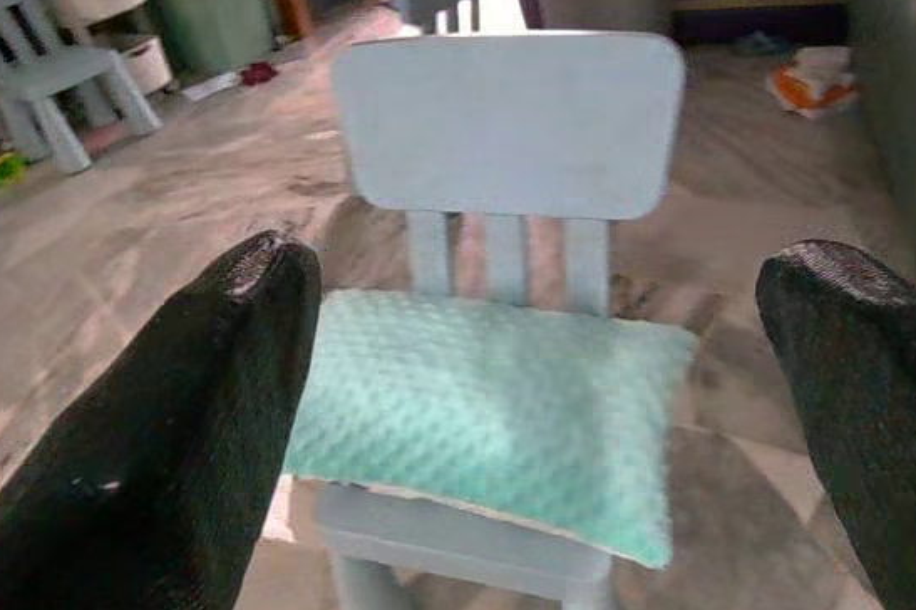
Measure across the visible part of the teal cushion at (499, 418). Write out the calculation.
Real span: about 20.9 cm
Endpoints: (477, 511), (526, 309)
Span in pixels = sqrt((526 - 477)^2 + (511 - 309)^2) = 208 px
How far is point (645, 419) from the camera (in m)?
0.603
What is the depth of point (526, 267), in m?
0.759
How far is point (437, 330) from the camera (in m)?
0.706
